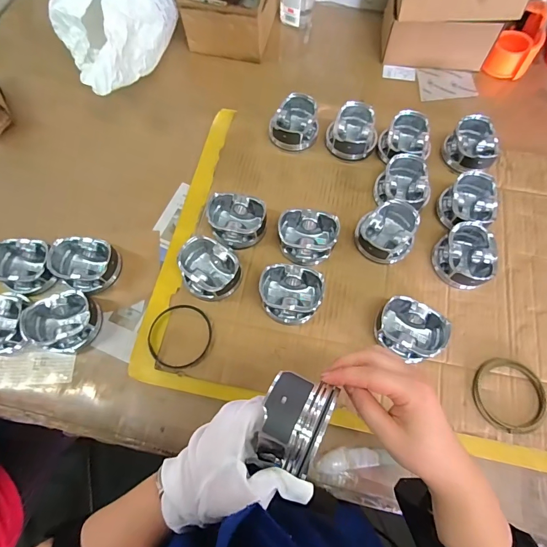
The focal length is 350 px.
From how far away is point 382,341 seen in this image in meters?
0.477

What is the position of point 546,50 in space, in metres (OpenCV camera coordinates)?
(0.518, -0.424, 0.673)

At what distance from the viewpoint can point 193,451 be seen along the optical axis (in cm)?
27.9

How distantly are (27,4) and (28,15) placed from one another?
32 millimetres

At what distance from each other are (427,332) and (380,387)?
0.807 ft

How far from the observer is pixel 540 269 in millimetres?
519

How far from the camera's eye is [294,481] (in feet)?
0.816

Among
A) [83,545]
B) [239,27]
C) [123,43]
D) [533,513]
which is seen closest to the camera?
[83,545]

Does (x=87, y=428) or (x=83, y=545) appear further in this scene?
(x=87, y=428)

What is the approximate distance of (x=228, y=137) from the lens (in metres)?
0.626

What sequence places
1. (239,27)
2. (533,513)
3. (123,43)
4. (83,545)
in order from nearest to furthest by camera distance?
(83,545), (533,513), (123,43), (239,27)

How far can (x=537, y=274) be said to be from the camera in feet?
1.696

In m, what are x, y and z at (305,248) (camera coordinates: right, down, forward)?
(0.047, -0.035, 0.513)

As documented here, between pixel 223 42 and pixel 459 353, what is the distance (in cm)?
67.4

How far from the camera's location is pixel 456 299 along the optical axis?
511mm

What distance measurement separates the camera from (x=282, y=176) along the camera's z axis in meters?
0.595

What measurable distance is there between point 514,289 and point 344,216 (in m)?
0.265

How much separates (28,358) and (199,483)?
36.7 cm

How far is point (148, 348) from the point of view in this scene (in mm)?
490

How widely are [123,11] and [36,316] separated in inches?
18.76

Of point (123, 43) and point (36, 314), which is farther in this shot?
point (123, 43)

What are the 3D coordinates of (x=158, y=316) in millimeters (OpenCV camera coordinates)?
(-165, 62, 507)
